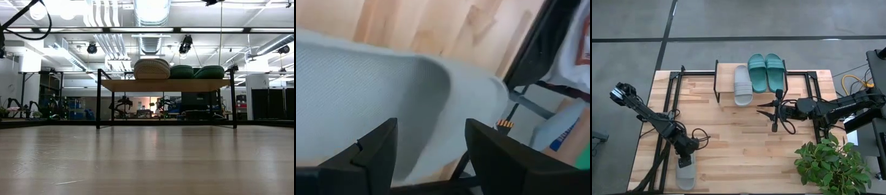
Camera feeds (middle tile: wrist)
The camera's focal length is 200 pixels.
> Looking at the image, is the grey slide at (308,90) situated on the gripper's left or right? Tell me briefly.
The grey slide at (308,90)? left.
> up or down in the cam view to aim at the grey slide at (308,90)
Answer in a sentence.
The answer is up.
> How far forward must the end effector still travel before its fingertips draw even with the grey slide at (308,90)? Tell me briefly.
Still 0.9 inches.
